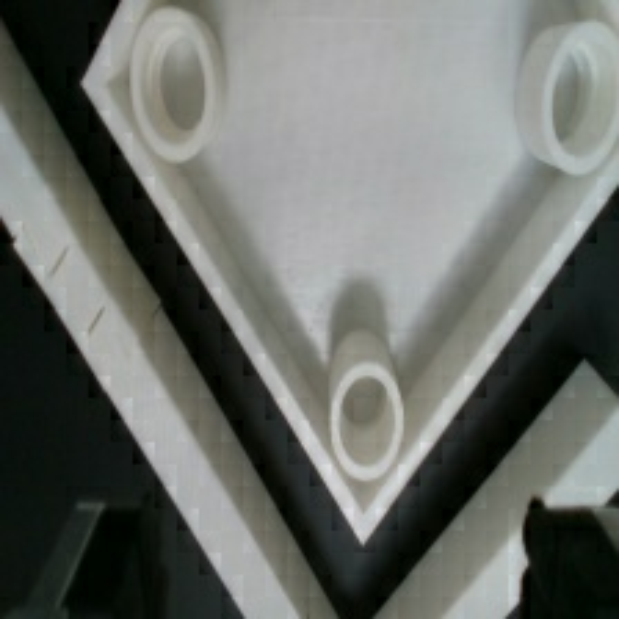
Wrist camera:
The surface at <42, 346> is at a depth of 219 mm.
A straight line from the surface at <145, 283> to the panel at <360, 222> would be 105 mm long.
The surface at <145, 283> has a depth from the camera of 211 mm.
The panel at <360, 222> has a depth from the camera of 207 mm.
